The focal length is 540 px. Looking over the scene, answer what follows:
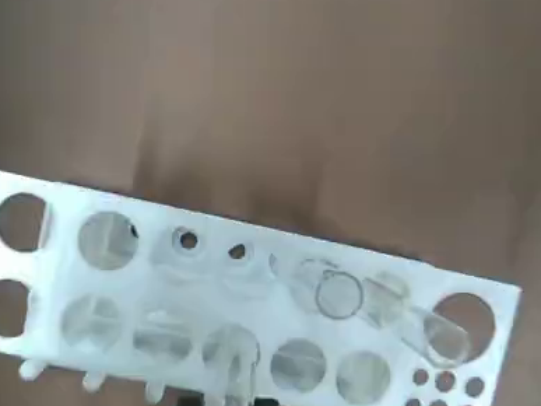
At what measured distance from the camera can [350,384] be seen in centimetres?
21.1

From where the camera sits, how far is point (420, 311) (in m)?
0.219

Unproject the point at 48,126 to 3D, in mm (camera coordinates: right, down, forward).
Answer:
(-120, -41, 295)

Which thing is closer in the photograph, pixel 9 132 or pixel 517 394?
pixel 9 132

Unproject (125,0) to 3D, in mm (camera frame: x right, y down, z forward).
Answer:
(-79, -108, 301)

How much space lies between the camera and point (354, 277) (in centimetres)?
21.6

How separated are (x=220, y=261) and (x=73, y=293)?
55 mm

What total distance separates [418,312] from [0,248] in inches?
6.37

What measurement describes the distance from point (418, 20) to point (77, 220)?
0.224m

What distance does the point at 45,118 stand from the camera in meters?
0.295

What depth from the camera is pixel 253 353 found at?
19.7cm

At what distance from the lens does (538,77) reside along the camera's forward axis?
0.326 m

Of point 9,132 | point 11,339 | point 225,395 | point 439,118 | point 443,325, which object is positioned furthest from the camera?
point 439,118

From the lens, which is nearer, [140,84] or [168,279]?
[168,279]

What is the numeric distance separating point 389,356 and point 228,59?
0.182 metres

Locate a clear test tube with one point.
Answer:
(224, 395)

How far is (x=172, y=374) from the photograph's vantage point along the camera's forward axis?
20.0cm

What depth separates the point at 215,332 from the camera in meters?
0.201
